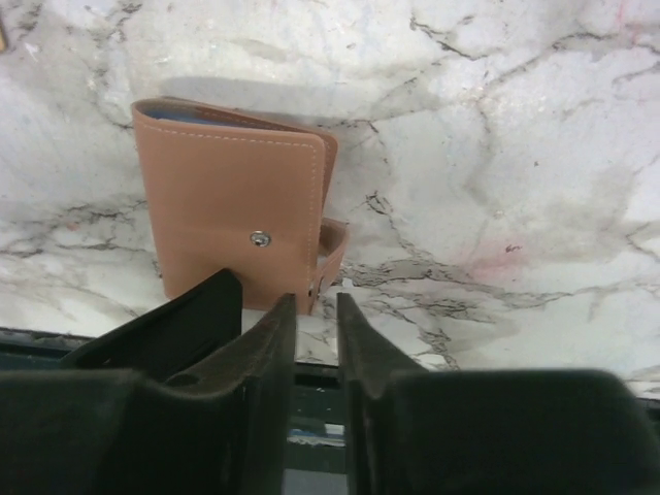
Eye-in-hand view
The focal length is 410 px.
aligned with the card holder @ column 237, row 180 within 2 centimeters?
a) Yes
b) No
b) No
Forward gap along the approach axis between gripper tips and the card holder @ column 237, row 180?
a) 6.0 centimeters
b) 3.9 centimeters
b) 3.9 centimeters
